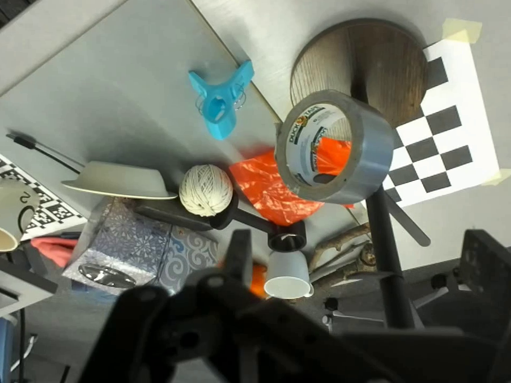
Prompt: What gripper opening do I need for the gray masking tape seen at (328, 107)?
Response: about 11.4 cm

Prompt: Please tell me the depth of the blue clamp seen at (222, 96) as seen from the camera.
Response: about 44.3 cm

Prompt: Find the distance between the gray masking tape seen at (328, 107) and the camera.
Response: about 37.0 cm

